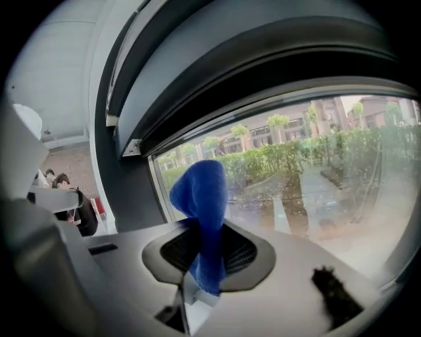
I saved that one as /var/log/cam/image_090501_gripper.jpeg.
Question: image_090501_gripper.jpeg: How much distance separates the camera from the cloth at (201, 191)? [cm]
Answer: approximately 9.6 cm

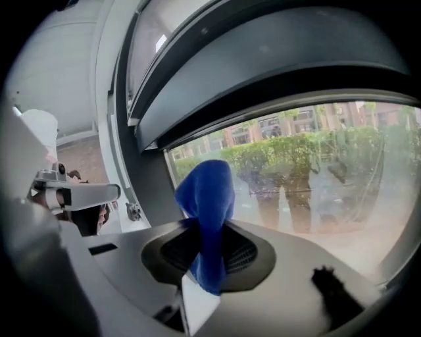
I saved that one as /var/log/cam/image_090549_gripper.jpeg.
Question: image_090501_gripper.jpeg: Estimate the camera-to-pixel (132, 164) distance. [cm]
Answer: approximately 19.7 cm

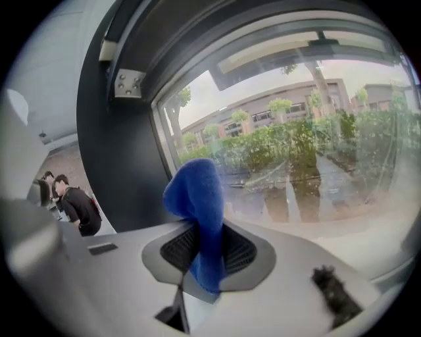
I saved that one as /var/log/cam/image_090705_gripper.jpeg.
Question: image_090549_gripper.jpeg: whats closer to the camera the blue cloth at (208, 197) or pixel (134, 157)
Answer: the blue cloth at (208, 197)

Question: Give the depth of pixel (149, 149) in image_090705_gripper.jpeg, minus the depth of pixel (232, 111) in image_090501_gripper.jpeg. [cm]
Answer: 4.0 cm

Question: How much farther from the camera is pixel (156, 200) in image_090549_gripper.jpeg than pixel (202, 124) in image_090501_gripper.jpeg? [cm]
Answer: 14.0 cm

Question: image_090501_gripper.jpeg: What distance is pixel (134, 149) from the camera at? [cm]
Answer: approximately 19.4 cm

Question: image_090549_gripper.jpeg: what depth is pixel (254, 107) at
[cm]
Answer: approximately 10.5 cm

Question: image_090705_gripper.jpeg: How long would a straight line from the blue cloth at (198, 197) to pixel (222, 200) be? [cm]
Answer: approximately 2.3 cm

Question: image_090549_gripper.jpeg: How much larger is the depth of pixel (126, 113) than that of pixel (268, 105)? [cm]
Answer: approximately 9.8 cm

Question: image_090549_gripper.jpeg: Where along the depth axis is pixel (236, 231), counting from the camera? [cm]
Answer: approximately 7.3 cm

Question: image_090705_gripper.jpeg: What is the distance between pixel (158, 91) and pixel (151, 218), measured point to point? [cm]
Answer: approximately 19.3 cm

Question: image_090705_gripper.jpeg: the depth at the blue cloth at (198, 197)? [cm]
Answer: approximately 9.4 cm

